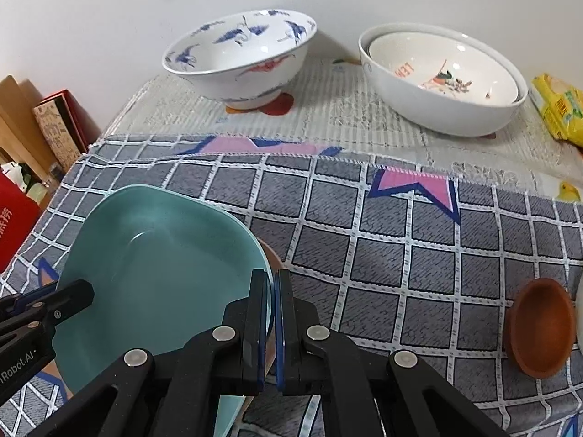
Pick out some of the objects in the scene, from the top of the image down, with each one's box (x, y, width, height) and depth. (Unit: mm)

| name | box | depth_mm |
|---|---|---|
| white bowl | [162, 9, 155, 100] | 351 |
| white bowl | [359, 23, 169, 114] | 275 |

